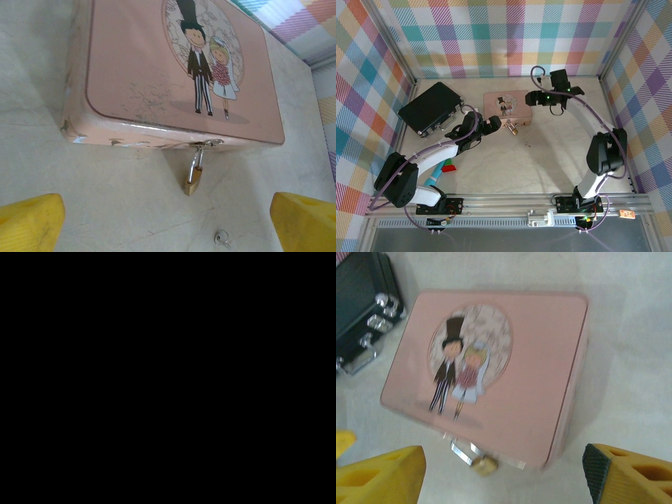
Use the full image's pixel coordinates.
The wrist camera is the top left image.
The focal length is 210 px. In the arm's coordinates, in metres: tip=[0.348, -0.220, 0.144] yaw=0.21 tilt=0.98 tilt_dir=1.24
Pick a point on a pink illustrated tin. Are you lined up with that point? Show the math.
Pink illustrated tin: pixel (157, 68)
Spot straight below the gripper: (83, 202)
Gap right in the image ≈ 0.017 m
Gap up in the image ≈ 0.098 m
Image right, in the arm's axes = (cos(yaw), sin(yaw)) = (cos(0.21), sin(0.21)) = (0.978, 0.208)
Image up, in the arm's axes = (-sin(yaw), cos(yaw)) = (-0.208, 0.978)
Move = gap right · image right + gap up · image up = 0.017 · (0.978, 0.208) + 0.098 · (-0.208, 0.978) = (-0.004, 0.099) m
Goal = tip + move = (0.348, -0.220) + (-0.004, 0.099) = (0.344, -0.121) m
Distance to move = √((-0.004)² + 0.099²) = 0.099 m
Lined up (within 0.02 m)? 0.099 ≥ 0.02, so no
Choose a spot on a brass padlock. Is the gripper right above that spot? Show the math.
Brass padlock: pixel (192, 178)
Spot straight below the gripper: (83, 202)
Gap right in the image ≈ 0.112 m
Gap up in the image ≈ 0.025 m
Image right, in the arm's axes = (cos(yaw), sin(yaw)) = (cos(0.21), sin(0.21)) = (0.978, 0.208)
Image up, in the arm's axes = (-sin(yaw), cos(yaw)) = (-0.208, 0.978)
Move = gap right · image right + gap up · image up = 0.112 · (0.978, 0.208) + 0.025 · (-0.208, 0.978) = (0.104, 0.048) m
Goal = tip + move = (0.348, -0.220) + (0.104, 0.048) = (0.452, -0.172) m
Distance to move = √(0.104² + 0.048²) = 0.115 m
Lined up (within 0.02 m)? 0.115 ≥ 0.02, so no
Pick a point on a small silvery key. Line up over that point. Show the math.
Small silvery key: pixel (223, 239)
Spot straight below the gripper: (83, 202)
Gap right in the image ≈ 0.185 m
Gap up in the image ≈ -0.049 m
Image right, in the arm's axes = (cos(yaw), sin(yaw)) = (cos(0.21), sin(0.21)) = (0.978, 0.208)
Image up, in the arm's axes = (-sin(yaw), cos(yaw)) = (-0.208, 0.978)
Move = gap right · image right + gap up · image up = 0.185 · (0.978, 0.208) + (-0.049) · (-0.208, 0.978) = (0.191, -0.009) m
Goal = tip + move = (0.348, -0.220) + (0.191, -0.009) = (0.539, -0.229) m
Distance to move = √(0.191² + (-0.009)²) = 0.191 m
Lined up before moving (within 0.02 m)? 0.191 ≥ 0.02, so no
